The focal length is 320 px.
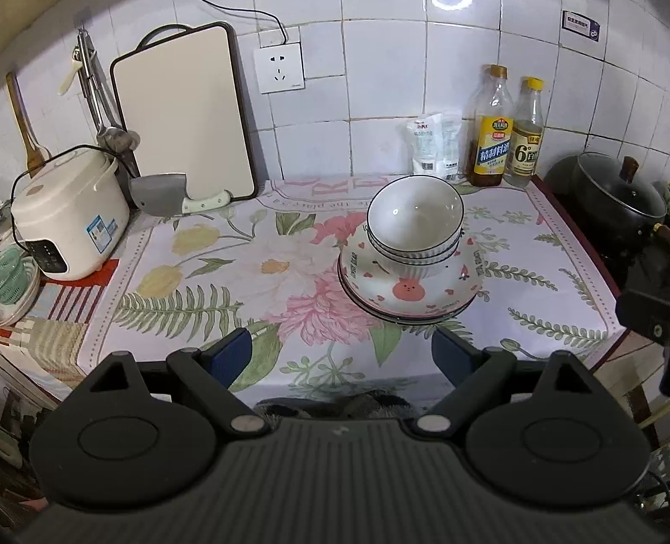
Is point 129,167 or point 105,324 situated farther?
point 129,167

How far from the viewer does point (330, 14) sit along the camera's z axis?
422 millimetres

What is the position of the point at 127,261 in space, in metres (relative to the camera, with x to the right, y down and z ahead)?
(-0.424, -0.017, 0.547)

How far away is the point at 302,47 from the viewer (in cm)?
47.0

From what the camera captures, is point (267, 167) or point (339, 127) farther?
point (267, 167)

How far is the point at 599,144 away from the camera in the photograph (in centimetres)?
56.8

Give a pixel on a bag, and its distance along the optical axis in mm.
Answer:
(433, 144), 580 mm

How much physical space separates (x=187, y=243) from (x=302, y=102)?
1.164ft

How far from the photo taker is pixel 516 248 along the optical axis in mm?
492

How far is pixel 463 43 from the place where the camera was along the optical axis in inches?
17.71

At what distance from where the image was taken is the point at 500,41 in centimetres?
43.5

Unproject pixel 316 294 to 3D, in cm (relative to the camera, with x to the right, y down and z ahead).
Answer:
(-2.7, 3.3, 46.4)

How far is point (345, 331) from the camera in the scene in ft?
1.372

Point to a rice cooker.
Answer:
(64,216)

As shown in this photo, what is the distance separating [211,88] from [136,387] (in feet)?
1.936

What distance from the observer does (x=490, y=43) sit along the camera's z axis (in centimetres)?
44.1

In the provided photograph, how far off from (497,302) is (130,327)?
1.902 feet

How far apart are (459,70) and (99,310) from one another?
2.718 feet

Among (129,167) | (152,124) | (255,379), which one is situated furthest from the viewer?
(129,167)
